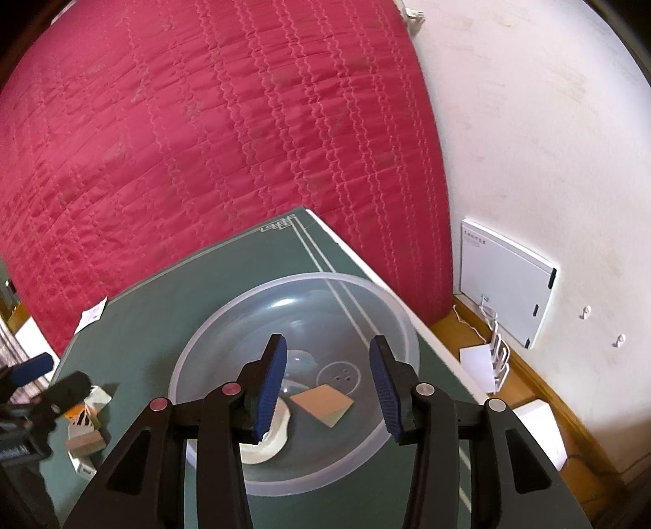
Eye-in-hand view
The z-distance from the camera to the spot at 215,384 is 21.7 cm.
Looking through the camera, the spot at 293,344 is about 24.5 cm away.
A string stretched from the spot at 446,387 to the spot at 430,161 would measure 74.5 cm.
